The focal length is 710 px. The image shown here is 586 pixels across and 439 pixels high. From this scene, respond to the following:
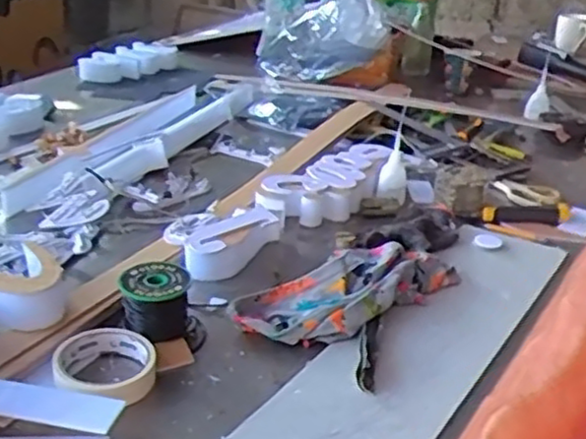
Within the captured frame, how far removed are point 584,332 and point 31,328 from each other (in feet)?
1.70

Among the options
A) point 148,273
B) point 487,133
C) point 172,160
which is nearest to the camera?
point 148,273

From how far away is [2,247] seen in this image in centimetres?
83.1

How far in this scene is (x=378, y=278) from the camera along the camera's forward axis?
2.520 feet

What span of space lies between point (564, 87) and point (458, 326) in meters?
1.14

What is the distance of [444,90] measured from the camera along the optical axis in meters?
1.70

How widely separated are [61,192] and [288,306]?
1.267ft

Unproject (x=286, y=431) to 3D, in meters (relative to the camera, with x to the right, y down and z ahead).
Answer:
(-0.006, 0.177, 0.595)

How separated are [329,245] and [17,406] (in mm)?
477

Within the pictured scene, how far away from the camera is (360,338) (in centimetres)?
71.0

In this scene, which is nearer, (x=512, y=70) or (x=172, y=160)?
(x=172, y=160)

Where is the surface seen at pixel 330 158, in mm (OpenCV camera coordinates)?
(58, -94, 1107)

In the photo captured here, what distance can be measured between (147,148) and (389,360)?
0.58 metres

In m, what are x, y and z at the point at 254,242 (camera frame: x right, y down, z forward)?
(-0.046, 0.028, 0.858)

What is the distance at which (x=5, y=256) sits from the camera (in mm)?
813

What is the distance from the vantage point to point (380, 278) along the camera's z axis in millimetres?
767

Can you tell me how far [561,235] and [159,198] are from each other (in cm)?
55.3

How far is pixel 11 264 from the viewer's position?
31.69 inches

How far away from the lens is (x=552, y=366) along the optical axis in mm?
336

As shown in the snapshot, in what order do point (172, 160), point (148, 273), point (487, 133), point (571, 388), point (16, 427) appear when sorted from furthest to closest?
point (487, 133) > point (172, 160) > point (148, 273) > point (16, 427) > point (571, 388)

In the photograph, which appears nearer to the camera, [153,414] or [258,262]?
[153,414]

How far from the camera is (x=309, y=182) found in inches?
39.91

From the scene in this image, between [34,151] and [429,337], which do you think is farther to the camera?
[34,151]
